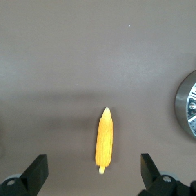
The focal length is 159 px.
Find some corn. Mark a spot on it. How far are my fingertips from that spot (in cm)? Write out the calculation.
Where the fingertips would meet: at (94, 156), depth ≈ 16.4 cm
Corn: at (105, 141), depth ≈ 46.5 cm
Ahead = object depth − fingertip depth = 46.5 − 16.4 = 30.1 cm
Right of the fingertips ≈ 1.1 cm
Down from the fingertips ≈ 6.5 cm
Straight-line distance = √(ahead² + right² + down²) = √(30.1² + 1.1² + 6.5²) = 30.8 cm
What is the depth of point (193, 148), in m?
0.495
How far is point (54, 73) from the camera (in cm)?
49.0
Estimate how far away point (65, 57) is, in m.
0.482
